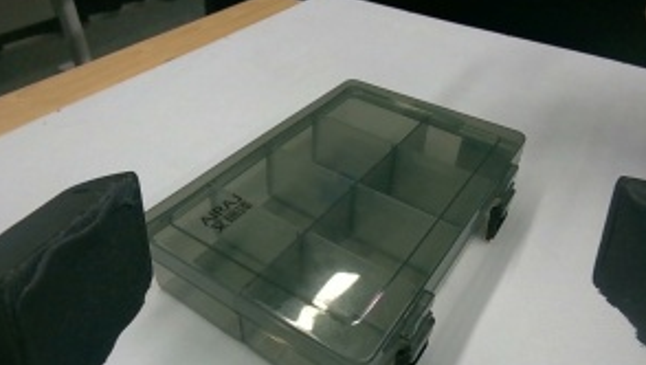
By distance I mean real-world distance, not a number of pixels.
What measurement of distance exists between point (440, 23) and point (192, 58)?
0.307m

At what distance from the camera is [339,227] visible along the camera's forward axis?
0.882 ft

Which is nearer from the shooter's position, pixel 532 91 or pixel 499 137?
pixel 499 137

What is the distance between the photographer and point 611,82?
48.6cm

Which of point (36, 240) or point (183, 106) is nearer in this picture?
point (36, 240)

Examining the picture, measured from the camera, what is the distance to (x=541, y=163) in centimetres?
36.2

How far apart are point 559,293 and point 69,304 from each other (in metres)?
0.261

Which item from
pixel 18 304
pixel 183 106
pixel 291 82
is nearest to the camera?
pixel 18 304

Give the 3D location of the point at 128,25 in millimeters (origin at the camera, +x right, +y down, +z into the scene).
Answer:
(-841, -678, 2135)

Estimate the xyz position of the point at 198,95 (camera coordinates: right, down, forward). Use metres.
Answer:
(-0.109, -0.076, 0.429)

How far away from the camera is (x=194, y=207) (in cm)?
24.7

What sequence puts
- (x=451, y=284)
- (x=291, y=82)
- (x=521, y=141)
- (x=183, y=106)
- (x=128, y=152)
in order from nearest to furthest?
(x=451, y=284)
(x=521, y=141)
(x=128, y=152)
(x=183, y=106)
(x=291, y=82)

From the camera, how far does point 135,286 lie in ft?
0.268

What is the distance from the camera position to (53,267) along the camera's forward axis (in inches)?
2.51

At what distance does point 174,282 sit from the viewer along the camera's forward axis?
0.784ft

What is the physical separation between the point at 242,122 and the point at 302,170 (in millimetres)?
130

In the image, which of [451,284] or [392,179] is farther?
[392,179]

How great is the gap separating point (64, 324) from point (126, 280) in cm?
1.5

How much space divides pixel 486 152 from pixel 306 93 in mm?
191

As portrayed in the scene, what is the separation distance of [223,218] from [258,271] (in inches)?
1.65

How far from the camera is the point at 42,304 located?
6.2cm

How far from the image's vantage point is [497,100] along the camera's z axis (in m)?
0.445

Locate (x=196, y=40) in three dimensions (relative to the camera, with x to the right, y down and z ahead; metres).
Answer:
(-0.146, -0.163, 0.568)
